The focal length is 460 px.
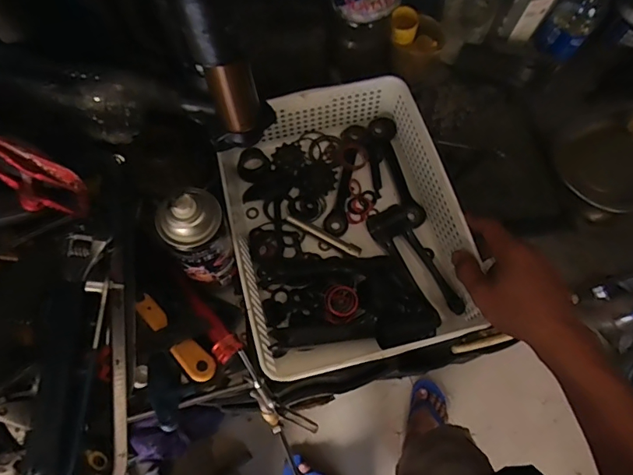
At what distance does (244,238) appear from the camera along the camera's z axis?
575 mm

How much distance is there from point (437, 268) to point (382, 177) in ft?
0.456

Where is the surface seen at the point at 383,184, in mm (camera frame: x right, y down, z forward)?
(88, -70, 605)

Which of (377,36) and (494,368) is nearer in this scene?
(377,36)

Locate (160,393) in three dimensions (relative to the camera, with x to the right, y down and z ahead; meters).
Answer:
(-0.170, 0.170, 0.502)

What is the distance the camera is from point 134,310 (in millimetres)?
518

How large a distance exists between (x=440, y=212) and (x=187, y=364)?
1.110ft

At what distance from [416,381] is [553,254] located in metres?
0.828

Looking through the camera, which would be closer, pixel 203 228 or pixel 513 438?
pixel 203 228

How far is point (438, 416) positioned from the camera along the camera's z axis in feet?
4.281

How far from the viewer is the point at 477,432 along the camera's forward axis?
132.5 centimetres

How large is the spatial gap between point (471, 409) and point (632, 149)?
2.927 ft

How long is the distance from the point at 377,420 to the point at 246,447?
37.9 centimetres

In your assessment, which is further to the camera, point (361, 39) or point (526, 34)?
point (526, 34)

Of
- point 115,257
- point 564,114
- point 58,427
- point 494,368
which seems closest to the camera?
point 58,427

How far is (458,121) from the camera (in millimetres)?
668

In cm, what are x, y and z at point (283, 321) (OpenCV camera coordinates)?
(-3.8, 9.6, 52.9)

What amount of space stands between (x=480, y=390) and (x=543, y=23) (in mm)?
988

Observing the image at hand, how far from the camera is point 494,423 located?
50.89 inches

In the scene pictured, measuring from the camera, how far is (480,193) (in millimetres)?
643

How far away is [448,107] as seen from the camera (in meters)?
0.669

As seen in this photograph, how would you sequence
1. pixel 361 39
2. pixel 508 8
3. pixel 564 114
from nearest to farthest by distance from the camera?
pixel 361 39, pixel 508 8, pixel 564 114

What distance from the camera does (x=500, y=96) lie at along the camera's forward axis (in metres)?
0.678
